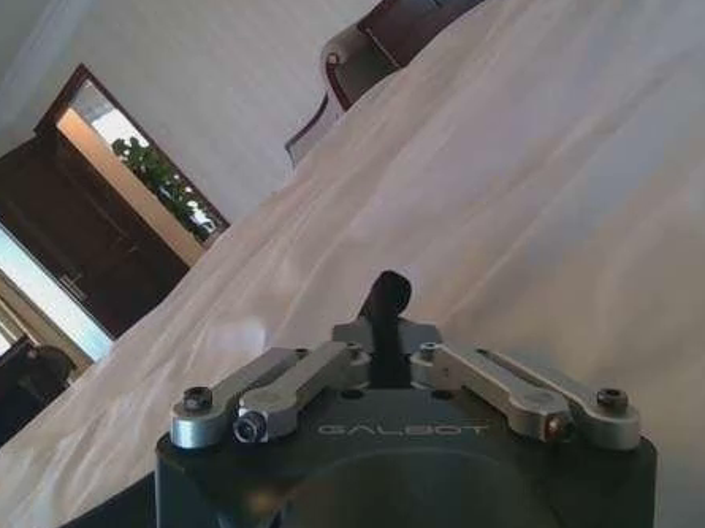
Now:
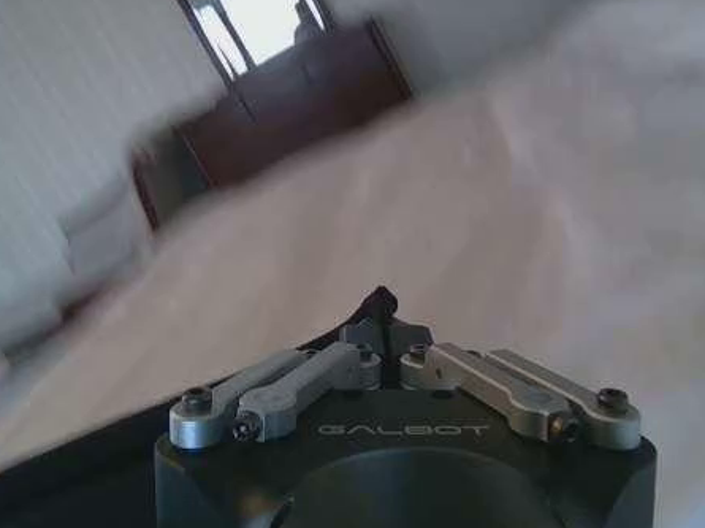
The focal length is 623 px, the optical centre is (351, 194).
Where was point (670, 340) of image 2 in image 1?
out of view
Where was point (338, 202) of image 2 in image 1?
[481, 22]
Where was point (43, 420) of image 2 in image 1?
[214, 263]
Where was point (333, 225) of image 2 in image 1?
[470, 42]
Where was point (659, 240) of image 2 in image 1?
out of view
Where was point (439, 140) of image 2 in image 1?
out of view
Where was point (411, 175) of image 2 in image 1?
out of view
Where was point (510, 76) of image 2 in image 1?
out of view
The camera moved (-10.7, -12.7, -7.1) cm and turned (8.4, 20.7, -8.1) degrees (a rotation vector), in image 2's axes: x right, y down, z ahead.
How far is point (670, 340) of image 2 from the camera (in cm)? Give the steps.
Same point in image 1: out of view, so can't triangulate
Depth by eye: about 38.9 cm
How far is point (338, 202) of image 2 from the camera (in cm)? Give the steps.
Same point in image 1: (481, 22)
Lens distortion: small
Corrected for the turn = (481, 22) rotated by (-8.4, -20.7, 8.1) degrees = (269, 123)
Disparity in y = 123 - 202 = -79 px
Pixels from centre = 123 - 194 = -71 px
Depth = (focal length * move down - pixels from centre * move ahead) / disparity = (623 * (-12.7) - (-71) * (-7.1)) / (-79) = (-7912.1 - 504.1) / (-79) = -8416.2 / (-79) = 106.5 cm
